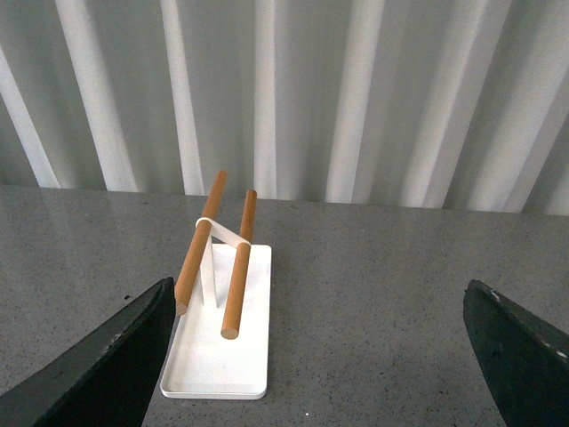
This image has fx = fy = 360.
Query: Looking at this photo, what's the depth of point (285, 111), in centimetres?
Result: about 61.2 cm
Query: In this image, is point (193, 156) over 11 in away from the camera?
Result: yes
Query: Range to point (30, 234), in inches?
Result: about 22.6 in
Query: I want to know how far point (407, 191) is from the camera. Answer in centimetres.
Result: about 72.2 cm
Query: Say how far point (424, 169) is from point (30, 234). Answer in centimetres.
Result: about 69.8 cm
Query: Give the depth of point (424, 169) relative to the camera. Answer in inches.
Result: about 26.4 in
